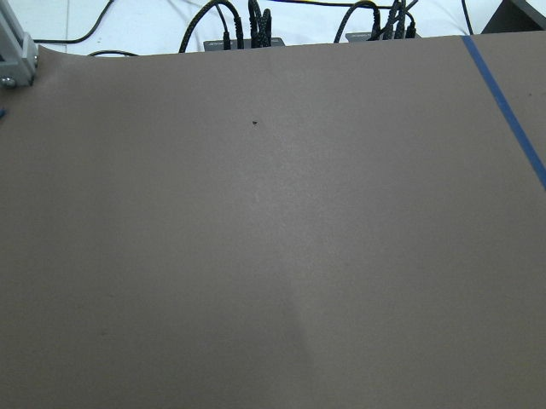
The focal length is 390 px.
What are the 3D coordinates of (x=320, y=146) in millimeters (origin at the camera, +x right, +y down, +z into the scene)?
(35, -43, 299)

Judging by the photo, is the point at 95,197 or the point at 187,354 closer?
the point at 187,354

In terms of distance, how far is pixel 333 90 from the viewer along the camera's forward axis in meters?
0.33

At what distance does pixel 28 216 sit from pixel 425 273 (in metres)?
0.26

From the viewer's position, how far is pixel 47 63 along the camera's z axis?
301 mm

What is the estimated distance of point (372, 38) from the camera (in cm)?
44.9

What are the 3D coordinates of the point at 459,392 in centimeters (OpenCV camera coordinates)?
(10.7, 10.9, 22.7)

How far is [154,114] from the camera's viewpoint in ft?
0.97

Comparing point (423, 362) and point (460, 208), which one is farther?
point (460, 208)

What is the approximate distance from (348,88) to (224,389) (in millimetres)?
246

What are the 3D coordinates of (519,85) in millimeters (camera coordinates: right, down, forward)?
(221, -106, 354)

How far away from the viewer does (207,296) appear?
0.781 ft

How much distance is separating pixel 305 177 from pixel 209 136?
78 millimetres

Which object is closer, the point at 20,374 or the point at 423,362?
the point at 20,374

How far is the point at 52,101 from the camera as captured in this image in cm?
29.1

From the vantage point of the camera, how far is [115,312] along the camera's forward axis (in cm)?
22.8

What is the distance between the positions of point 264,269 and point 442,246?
12.3 centimetres

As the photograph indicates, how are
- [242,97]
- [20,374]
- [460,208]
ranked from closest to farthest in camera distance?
[20,374]
[460,208]
[242,97]

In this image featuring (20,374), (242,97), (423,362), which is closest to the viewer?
(20,374)

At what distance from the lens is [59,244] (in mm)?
243

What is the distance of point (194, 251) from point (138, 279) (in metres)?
0.04

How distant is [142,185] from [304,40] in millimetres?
324

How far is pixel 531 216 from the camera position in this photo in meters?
0.29
